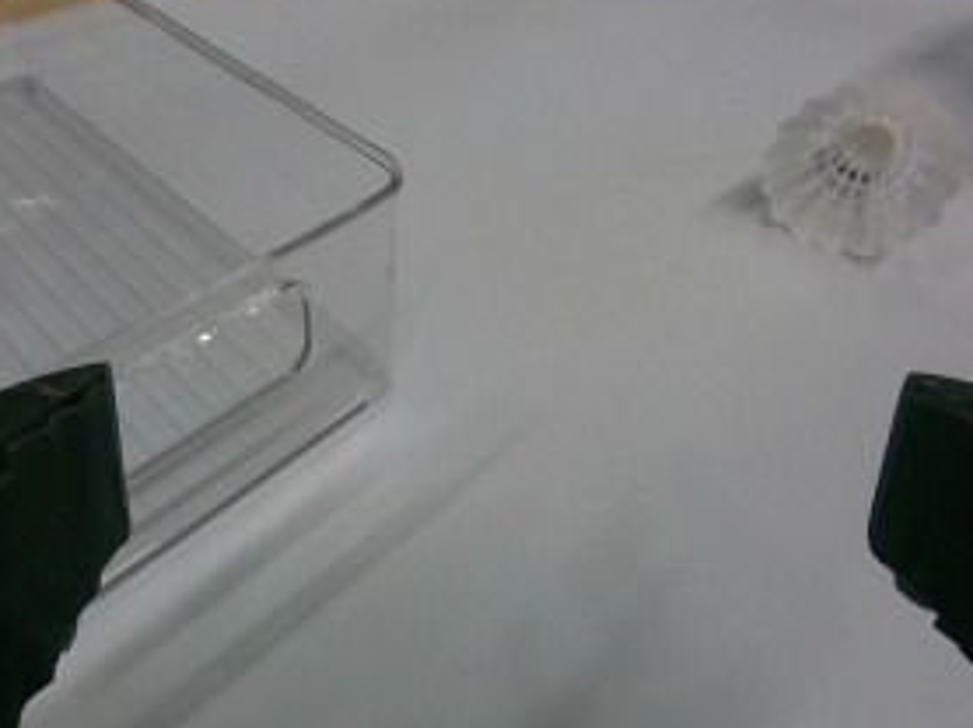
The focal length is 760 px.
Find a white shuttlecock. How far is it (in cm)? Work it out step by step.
Position in the image: (866, 152)
Edges: (789, 122), (941, 216)
Span in the image = √((941 − 789)² + (216 − 122)²) = 179 px
Real span ≈ 6.4 cm
Distance = focal length × real span ÷ span in the image = 760 × 6.4 ÷ 179 = 27.2 cm
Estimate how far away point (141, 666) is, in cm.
17.7
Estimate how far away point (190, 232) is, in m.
0.279
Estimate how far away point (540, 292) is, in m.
0.269
